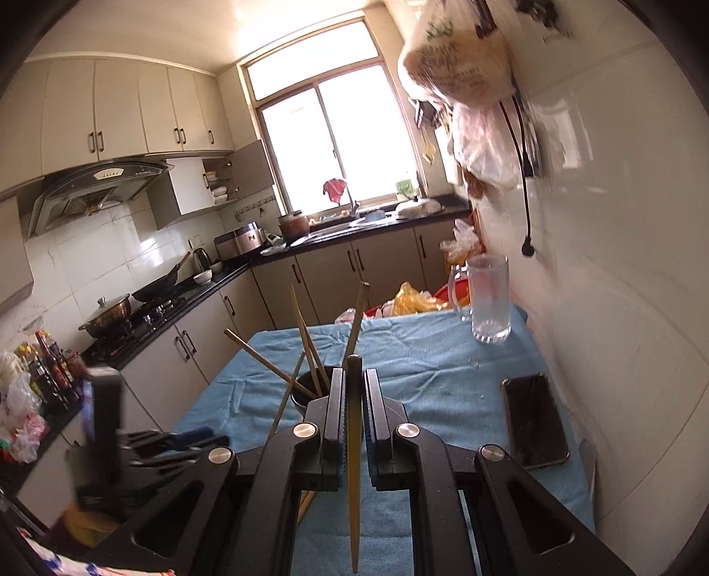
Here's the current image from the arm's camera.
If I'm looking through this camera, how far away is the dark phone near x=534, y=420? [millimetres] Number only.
278

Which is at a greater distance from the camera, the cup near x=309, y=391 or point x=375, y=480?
cup near x=309, y=391

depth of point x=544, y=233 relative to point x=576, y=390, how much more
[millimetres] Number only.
93

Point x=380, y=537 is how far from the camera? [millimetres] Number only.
217

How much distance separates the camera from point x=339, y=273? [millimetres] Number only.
1659

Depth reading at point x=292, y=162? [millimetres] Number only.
2026

